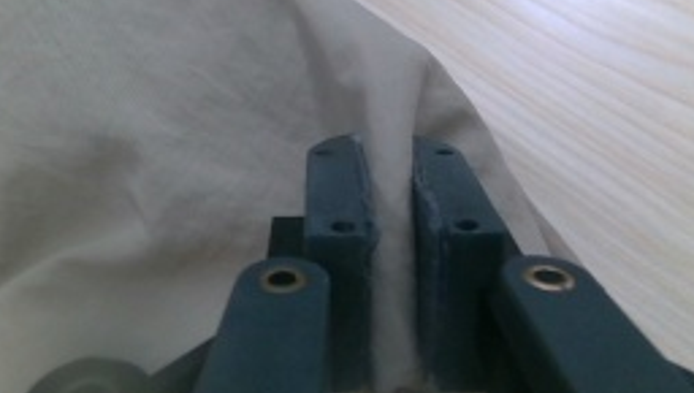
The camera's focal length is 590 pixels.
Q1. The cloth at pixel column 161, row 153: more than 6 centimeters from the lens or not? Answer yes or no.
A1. Yes.

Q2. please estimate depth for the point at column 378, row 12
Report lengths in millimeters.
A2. Estimated at 277 millimeters.

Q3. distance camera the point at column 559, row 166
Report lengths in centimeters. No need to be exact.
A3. The camera is 22 centimeters from the point at column 559, row 166.

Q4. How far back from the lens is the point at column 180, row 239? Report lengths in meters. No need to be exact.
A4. Depth: 0.12 meters.

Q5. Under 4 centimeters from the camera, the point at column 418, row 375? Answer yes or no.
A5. No.

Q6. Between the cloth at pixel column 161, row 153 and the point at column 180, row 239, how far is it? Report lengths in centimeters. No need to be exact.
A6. ~2 centimeters

